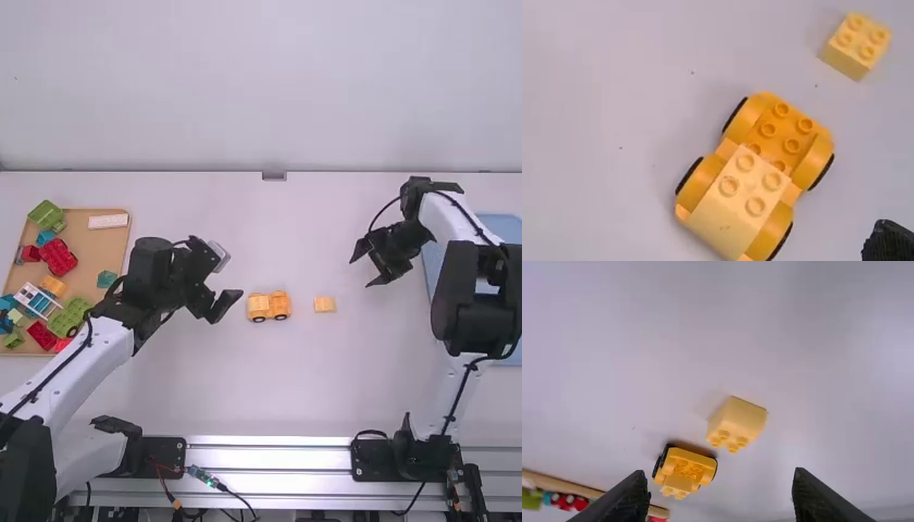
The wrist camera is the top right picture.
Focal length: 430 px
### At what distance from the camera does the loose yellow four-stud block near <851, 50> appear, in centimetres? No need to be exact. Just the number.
28

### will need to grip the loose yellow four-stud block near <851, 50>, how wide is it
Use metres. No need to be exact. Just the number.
0.03

